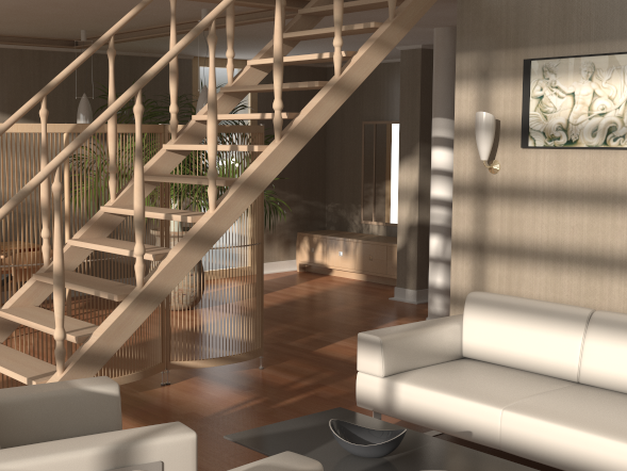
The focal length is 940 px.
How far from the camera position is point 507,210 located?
5.50 meters

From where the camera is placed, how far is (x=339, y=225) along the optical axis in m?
11.2

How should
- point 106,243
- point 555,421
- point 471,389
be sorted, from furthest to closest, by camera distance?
point 106,243
point 471,389
point 555,421

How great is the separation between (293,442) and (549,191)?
7.24 feet

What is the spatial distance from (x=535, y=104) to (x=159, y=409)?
2720 mm

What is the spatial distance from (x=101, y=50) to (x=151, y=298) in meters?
5.36

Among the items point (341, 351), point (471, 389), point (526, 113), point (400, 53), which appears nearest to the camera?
point (471, 389)

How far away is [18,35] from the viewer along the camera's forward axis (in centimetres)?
838

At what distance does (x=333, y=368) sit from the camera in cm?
647

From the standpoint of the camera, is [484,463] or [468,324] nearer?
[484,463]

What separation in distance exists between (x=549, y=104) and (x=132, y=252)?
239 cm

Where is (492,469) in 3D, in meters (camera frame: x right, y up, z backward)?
(0.68, -0.90, -3.72)

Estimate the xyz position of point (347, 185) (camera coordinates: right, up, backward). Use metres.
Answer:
(0.39, 0.58, -11.10)

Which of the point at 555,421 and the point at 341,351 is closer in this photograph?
the point at 555,421

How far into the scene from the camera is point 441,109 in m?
7.41

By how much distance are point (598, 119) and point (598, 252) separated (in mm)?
688

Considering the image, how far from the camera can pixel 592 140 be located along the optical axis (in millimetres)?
5071

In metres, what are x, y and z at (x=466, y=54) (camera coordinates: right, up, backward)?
(0.89, 1.06, -5.63)

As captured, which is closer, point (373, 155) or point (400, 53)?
point (400, 53)

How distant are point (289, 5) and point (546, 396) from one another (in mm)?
3147

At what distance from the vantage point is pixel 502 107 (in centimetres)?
547

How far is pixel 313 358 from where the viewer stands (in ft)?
22.1

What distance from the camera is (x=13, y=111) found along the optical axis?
336 inches
